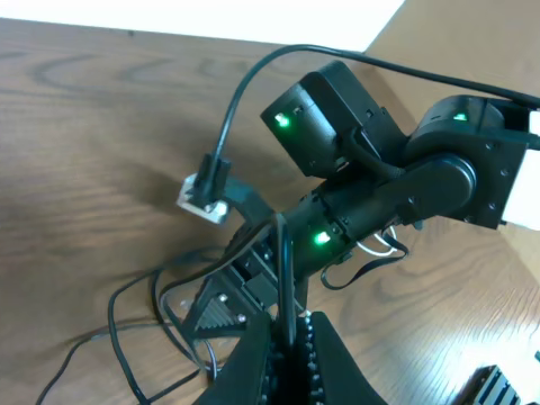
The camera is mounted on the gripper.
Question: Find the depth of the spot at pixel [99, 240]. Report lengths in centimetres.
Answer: 39.7 centimetres.

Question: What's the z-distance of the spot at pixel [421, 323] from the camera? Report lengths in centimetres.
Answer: 55.5 centimetres.

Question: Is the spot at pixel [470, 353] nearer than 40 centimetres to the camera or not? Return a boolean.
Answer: False

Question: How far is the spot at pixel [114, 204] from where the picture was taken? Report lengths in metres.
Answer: 0.426 metres.

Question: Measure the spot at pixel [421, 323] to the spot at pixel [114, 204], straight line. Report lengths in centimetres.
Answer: 47.2 centimetres.

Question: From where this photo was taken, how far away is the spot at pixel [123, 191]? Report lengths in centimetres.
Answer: 44.0 centimetres.

